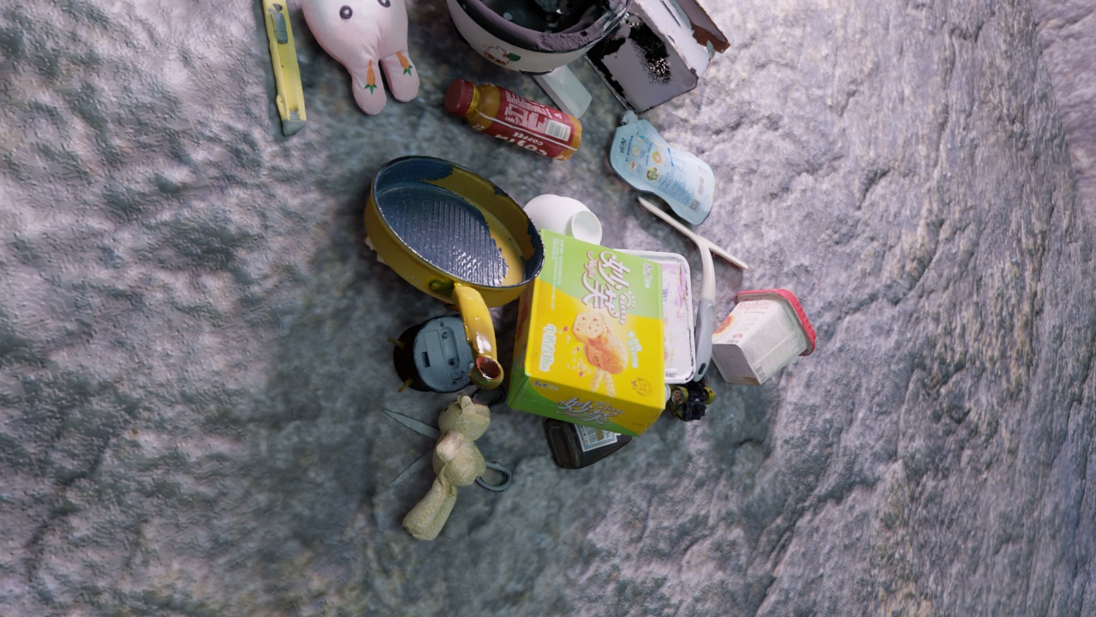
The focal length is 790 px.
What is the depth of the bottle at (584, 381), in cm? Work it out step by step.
Opposite edges: (508, 378), (665, 391)
Actual size ≈ 18.6 cm
Apparent size = sqrt((665 - 508)^2 + (391 - 378)^2) = 158 px
Depth = focal length * actual size / apparent size = 790 * 18.6 / 158 = 93.0 cm
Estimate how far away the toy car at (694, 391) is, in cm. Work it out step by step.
Opposite edges: (702, 364), (702, 418)
Actual size ≈ 7.5 cm
Apparent size = 418 - 364 = 54 px
Depth = focal length * actual size / apparent size = 790 * 7.5 / 54 = 109.7 cm
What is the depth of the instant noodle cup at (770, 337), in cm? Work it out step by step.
Opposite edges: (711, 337), (815, 337)
Actual size ≈ 15.3 cm
Apparent size = 815 - 711 = 104 px
Depth = focal length * actual size / apparent size = 790 * 15.3 / 104 = 116.2 cm
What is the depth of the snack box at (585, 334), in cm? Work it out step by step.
Opposite edges: (585, 242), (586, 426)
Actual size ≈ 20.7 cm
Apparent size = sqrt((586 - 585)^2 + (426 - 242)^2) = 184 px
Depth = focal length * actual size / apparent size = 790 * 20.7 / 184 = 88.9 cm
